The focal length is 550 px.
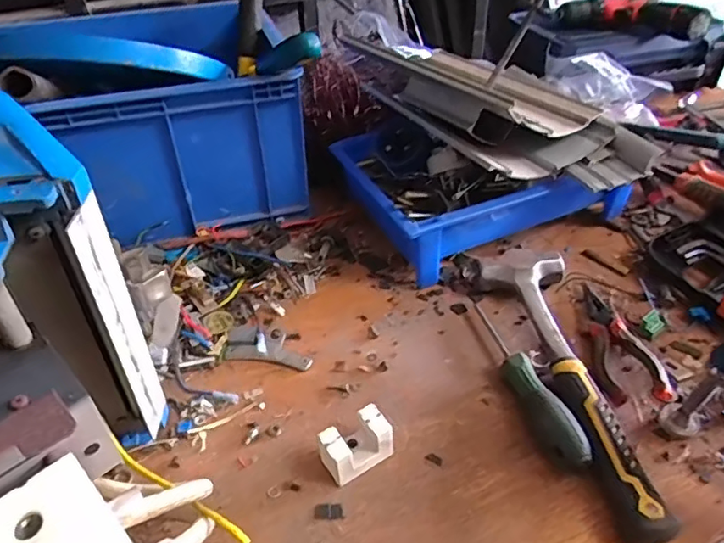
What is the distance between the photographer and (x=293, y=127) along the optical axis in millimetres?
610

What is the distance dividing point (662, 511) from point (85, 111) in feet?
1.97

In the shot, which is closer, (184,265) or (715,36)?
(184,265)

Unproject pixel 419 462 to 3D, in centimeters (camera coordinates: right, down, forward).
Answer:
(4.6, 15.4, 44.5)

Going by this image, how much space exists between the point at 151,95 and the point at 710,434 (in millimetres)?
588

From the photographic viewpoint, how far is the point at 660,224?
658mm

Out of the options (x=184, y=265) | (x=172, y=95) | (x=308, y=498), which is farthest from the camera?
(x=184, y=265)

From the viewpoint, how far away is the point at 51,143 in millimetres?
311

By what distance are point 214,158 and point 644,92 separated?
63.8 centimetres

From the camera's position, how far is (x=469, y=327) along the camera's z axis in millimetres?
553

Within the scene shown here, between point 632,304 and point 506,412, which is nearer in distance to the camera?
point 506,412

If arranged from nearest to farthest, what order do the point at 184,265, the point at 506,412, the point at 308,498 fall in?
the point at 308,498 → the point at 506,412 → the point at 184,265

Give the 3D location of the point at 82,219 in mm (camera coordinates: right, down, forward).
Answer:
(-156, -29, 307)

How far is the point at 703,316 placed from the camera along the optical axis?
1.788 ft

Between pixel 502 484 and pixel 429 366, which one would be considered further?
pixel 429 366

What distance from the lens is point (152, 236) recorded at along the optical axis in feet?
2.12

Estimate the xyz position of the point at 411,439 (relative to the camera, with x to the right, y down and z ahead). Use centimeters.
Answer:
(4.1, 14.0, 46.2)

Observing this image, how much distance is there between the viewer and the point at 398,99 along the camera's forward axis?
2.086 ft

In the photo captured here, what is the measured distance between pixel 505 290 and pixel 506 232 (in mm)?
101

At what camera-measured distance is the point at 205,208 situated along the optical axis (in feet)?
2.14

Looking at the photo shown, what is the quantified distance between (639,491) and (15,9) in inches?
37.64

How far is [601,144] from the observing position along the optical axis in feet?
1.87

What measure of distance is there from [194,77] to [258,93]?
79 mm
